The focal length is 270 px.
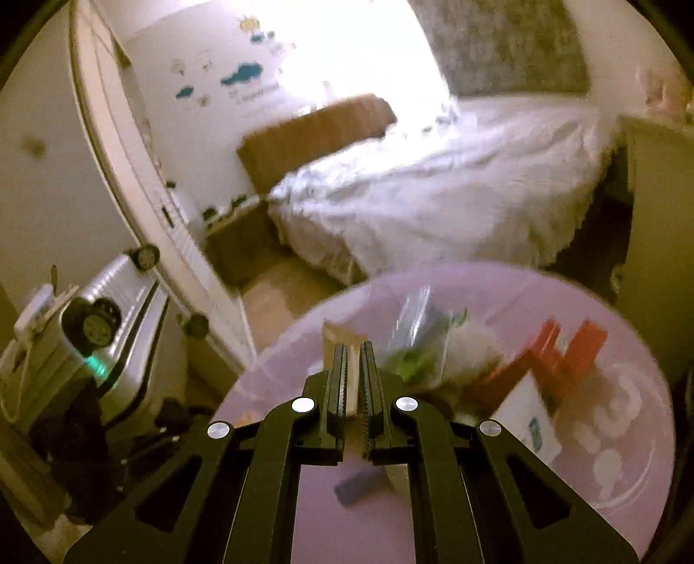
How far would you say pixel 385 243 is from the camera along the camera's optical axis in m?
0.67

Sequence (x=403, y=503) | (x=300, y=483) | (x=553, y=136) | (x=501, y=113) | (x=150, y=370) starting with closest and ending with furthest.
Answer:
(x=403, y=503) → (x=300, y=483) → (x=150, y=370) → (x=553, y=136) → (x=501, y=113)

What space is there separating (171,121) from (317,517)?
2600 mm

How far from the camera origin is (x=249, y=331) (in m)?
1.46

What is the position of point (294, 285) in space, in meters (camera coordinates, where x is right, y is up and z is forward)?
(-0.345, 0.021, 1.665)

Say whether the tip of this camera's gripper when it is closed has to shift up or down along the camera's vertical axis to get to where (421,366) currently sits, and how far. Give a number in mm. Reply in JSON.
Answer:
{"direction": "down", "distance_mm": 35}

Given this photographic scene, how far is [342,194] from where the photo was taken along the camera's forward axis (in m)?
1.41

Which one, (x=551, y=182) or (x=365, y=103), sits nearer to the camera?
(x=551, y=182)

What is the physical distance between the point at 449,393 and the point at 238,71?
272.8 centimetres

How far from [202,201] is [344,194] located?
1367mm

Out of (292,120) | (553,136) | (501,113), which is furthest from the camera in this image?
(292,120)

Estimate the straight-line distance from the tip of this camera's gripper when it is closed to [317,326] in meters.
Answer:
0.29

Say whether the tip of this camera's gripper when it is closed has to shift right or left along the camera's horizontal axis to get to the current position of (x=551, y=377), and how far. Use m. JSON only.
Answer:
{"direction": "right", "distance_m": 0.144}

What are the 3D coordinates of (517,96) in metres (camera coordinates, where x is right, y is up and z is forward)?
(1.155, 1.320, 1.204)

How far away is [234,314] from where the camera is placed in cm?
142.7

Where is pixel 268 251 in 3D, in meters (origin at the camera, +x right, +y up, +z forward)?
(-0.620, 0.287, 1.995)

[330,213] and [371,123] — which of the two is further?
[371,123]

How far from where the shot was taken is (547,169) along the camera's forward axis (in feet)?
2.37

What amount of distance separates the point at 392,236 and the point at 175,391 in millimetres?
604

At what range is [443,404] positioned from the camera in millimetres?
217

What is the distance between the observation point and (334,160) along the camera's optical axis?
2018mm

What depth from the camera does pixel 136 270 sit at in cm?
47.3

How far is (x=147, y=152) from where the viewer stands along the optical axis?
1.09 meters

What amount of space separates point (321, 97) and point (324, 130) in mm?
409

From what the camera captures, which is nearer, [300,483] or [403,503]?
[403,503]

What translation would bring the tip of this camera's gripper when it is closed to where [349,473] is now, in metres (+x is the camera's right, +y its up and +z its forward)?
(-0.001, -0.146, 0.091)

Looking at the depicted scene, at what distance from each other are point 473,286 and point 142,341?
540mm
